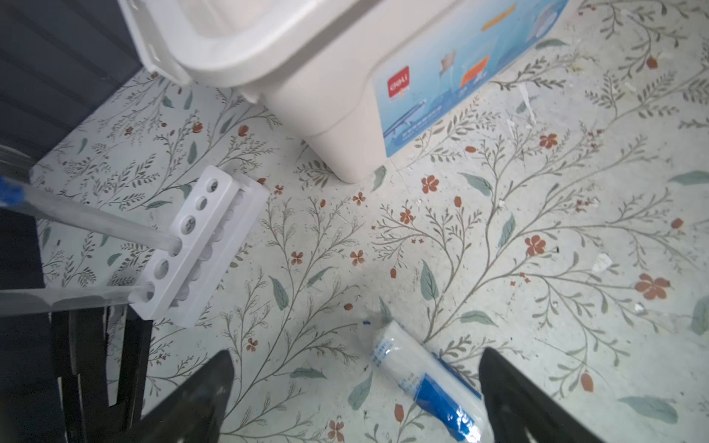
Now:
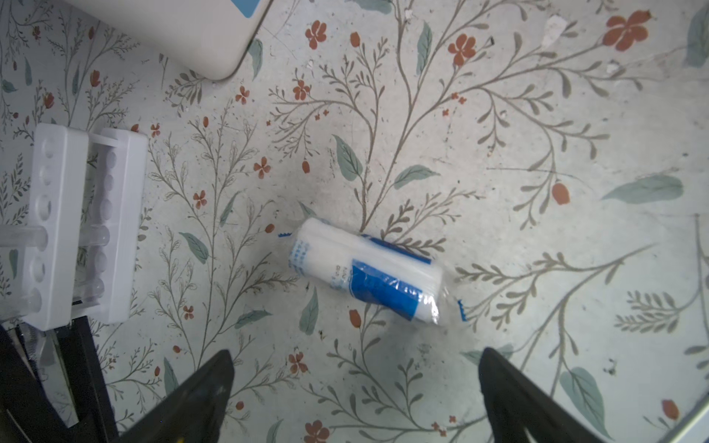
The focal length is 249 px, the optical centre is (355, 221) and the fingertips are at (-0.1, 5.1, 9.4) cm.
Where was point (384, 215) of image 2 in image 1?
[446, 338]
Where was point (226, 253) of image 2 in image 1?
[303, 310]
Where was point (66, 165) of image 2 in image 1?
[220, 202]
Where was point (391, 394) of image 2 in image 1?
out of view
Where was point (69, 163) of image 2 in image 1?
[222, 201]
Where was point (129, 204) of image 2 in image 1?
[237, 237]
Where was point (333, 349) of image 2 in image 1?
[371, 432]
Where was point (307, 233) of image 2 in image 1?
[391, 335]
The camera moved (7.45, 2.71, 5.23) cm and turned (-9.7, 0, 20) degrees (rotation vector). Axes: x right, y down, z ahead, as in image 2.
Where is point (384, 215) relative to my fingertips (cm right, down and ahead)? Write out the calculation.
Match in image 1: (446, 338)
Lens distortion: small
Without the rotation = (446, 338) rotated by (9.7, 0, -20) degrees = (467, 255)
Shift in x = 467 - 384 = 83 px
Pixels from centre = 467 - 355 = 112 px
Depth = (focal length · move right - pixels from centre · move ahead) / shift = (249 · 7.45 - 112 · 5.23) / 83 = (1855.05 - 585.76) / 83 = 1269.29 / 83 = 15.3 cm
Right of the camera = (x - centre x) · depth / focal length = (384 - 355) · 15.3 / 249 = 1.8 cm
Down from the camera = (y - centre y) · depth / focal length = (215 - 221) · 15.3 / 249 = -0.4 cm
From the fingertips = (right, down, depth) - fingertips = (1.8, -0.4, 15.3) - (-0.1, 5.1, 9.4) = (1.9, -5.5, 5.9) cm
Between the fingers? no
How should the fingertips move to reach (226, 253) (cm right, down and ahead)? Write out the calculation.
Match in image 1: (303, 310)
Lens distortion: small
Without the rotation = (303, 310) rotated by (9.7, 0, -20) degrees = (330, 277)
Shift in x = 330 - 226 = 104 px
Pixels from centre = 330 - 355 = -25 px
Depth = (focal length · move right - pixels from centre · move ahead) / shift = (249 · 7.45 - (-25) · 5.23) / 104 = (1855.05 - (-130.75)) / 104 = 1985.8 / 104 = 19.1 cm
Right of the camera ≈ -9.9 cm
Down from the camera ≈ 2.3 cm
From the fingertips = (right, down, depth) - fingertips = (-9.9, 2.3, 19.1) - (-0.1, 5.1, 9.4) = (-9.8, -2.8, 9.7) cm
Between the fingers? no
